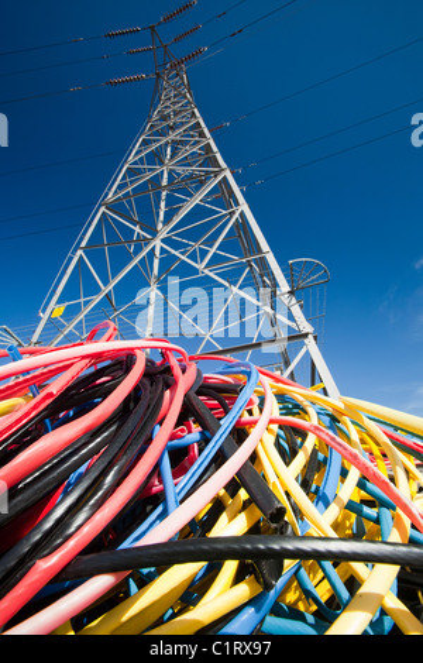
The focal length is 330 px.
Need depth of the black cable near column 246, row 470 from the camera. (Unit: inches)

It's 11.9 in away.

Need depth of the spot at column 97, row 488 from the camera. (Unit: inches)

It's 10.8 in away.

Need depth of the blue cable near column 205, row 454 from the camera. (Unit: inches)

It's 13.0 in away.

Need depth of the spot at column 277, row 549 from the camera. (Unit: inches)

It's 8.1 in away.

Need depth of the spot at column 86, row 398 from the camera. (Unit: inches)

It's 16.4 in away.

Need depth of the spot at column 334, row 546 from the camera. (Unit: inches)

It's 8.3 in away.

